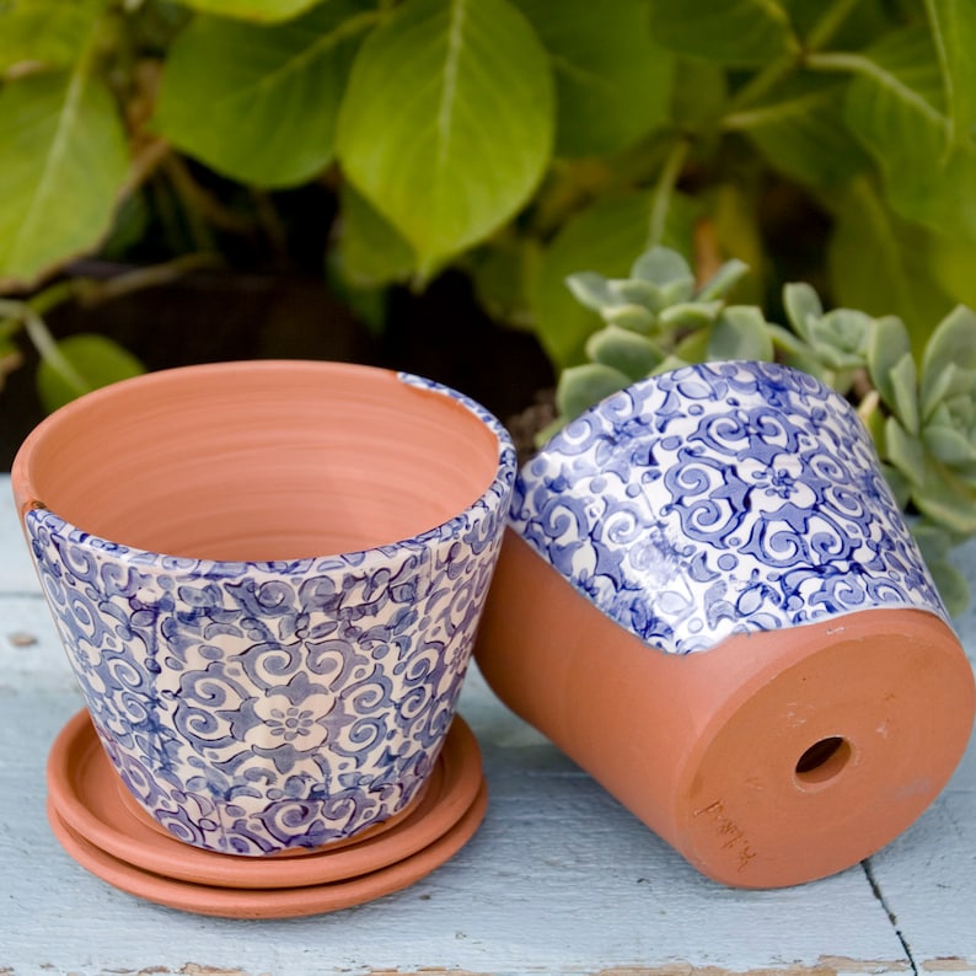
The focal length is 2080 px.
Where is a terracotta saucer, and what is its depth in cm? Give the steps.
Location: (269, 896)
Opposite edges: (85, 867), (476, 830)
Size in pixels = √((476 − 85)² + (867 − 830)²) = 393 px
Physical size ≈ 11.4 cm
Distance = focal length × physical size ÷ size in pixels = 2080 × 11.4 ÷ 393 = 60.3 cm
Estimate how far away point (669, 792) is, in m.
0.602
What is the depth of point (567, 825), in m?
0.660
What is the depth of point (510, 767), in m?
0.694
